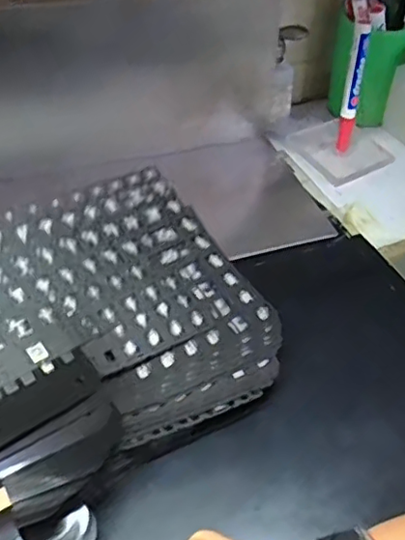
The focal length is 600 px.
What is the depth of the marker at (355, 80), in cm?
62.3
